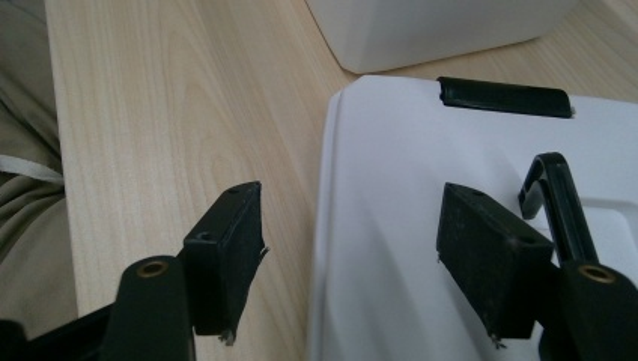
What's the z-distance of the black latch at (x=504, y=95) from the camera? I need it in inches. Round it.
6 inches.
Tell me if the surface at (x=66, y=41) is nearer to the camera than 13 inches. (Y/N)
Y.
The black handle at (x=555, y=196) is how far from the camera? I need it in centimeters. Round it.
10 centimeters.
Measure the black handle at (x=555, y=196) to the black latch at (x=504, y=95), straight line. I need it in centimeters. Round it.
8 centimeters.
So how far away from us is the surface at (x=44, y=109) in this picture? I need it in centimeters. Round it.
28 centimeters.
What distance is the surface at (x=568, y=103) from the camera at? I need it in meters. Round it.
0.17 meters.
